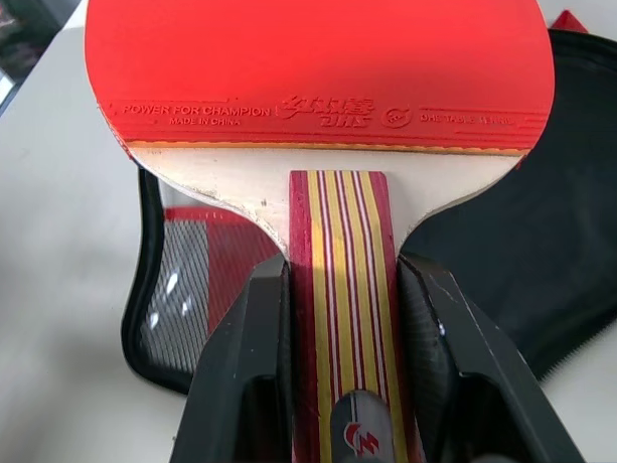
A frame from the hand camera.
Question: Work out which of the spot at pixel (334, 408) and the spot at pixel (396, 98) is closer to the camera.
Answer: the spot at pixel (334, 408)

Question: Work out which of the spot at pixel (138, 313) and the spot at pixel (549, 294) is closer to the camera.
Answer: the spot at pixel (549, 294)

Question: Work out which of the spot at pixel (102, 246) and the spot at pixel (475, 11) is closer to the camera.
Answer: the spot at pixel (475, 11)

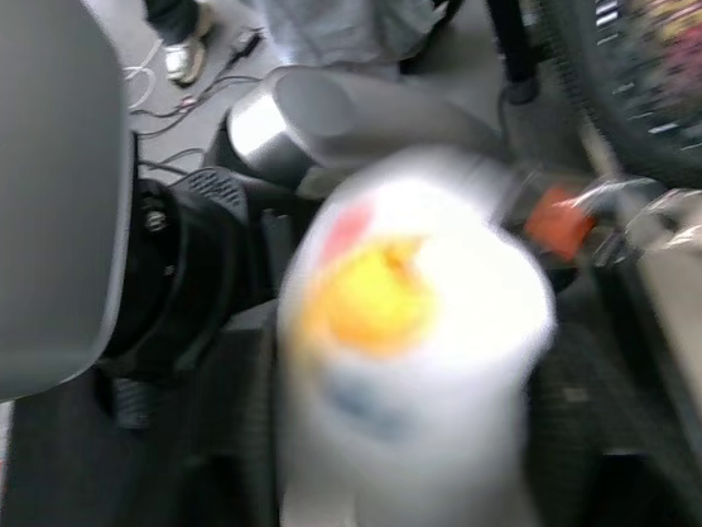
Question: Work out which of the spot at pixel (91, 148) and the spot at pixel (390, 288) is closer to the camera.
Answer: the spot at pixel (390, 288)

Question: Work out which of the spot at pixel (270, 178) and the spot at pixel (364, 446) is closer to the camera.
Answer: the spot at pixel (364, 446)

